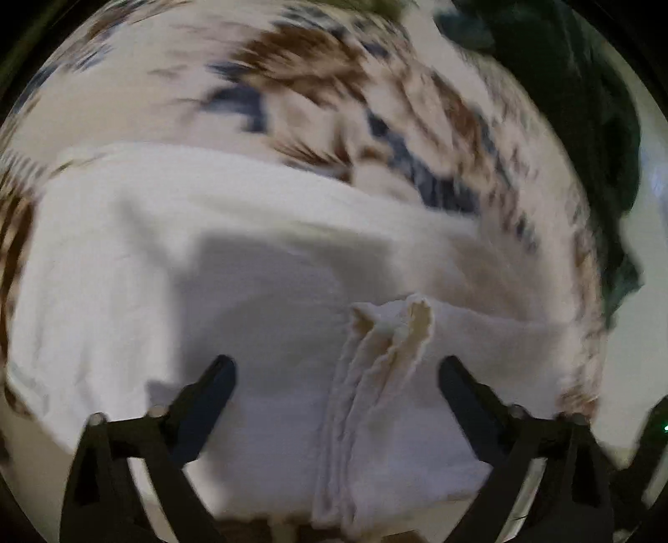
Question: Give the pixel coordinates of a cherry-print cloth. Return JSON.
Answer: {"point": null}

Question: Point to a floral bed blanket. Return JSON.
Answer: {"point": [292, 83]}

